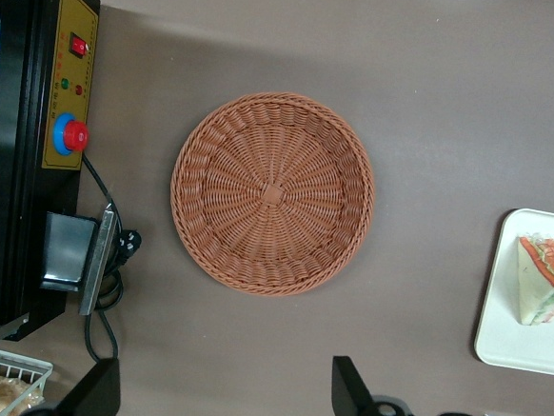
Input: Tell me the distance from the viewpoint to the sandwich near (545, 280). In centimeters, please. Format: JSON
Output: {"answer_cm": 52.0}
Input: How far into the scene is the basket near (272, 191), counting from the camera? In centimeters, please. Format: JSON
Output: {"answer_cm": 56.6}
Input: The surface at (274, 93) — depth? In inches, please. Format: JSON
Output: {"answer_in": 20.5}
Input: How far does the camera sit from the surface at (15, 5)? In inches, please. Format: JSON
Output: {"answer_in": 16.7}
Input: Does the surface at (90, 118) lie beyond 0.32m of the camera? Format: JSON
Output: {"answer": true}
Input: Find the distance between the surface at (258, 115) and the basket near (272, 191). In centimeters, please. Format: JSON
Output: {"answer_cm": 11.5}
